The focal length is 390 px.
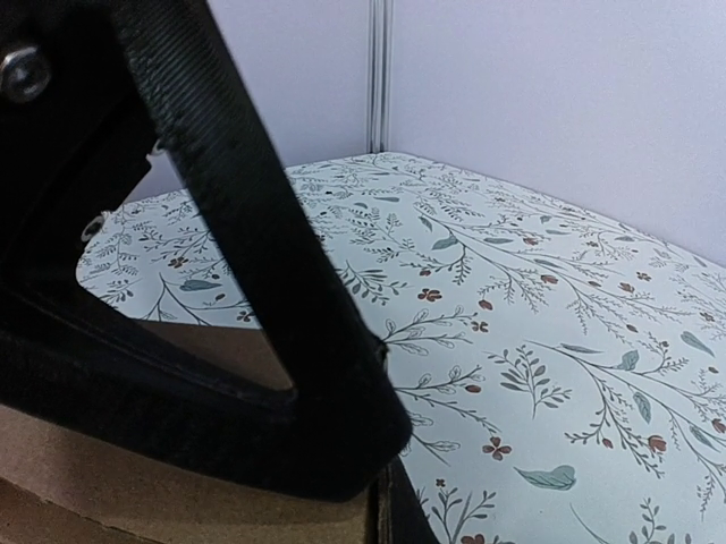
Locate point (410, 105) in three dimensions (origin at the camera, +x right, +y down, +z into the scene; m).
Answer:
(0.082, -0.296, 0.654)

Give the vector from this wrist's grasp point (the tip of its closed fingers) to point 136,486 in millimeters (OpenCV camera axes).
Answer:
(-38, -18, -46)

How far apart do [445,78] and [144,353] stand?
640 millimetres

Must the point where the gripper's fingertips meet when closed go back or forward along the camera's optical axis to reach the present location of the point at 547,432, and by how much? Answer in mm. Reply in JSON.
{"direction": "forward", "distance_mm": 65}

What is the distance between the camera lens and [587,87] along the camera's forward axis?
401 millimetres

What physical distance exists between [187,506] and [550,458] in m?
0.15

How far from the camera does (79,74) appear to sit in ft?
0.10

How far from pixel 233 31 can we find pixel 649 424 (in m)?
0.65

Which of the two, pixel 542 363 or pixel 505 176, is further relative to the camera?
pixel 505 176

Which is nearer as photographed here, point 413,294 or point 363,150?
point 413,294

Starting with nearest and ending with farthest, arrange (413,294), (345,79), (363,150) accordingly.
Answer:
(413,294), (345,79), (363,150)

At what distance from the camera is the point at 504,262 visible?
1.020ft

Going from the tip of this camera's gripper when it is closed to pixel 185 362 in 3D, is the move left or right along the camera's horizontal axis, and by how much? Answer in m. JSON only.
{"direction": "left", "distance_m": 0.027}

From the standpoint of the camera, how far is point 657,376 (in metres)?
0.18

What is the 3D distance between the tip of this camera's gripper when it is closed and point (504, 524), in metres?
0.07

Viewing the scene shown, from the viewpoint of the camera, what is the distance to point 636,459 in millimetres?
135

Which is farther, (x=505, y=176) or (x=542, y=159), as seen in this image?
(x=505, y=176)

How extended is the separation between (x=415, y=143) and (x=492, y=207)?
11.44 inches

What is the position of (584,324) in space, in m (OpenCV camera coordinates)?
(0.150, 0.038, 0.233)

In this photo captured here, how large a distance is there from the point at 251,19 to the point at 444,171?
0.39 metres

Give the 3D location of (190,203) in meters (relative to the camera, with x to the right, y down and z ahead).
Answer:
(-0.215, -0.082, 0.439)

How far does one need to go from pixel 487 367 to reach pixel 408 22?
24.66 inches

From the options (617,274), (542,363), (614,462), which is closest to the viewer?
(614,462)

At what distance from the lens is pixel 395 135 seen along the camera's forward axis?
707 mm

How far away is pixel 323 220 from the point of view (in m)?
0.39

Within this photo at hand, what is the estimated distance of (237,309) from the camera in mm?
245

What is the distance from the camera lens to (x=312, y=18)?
1.815 ft
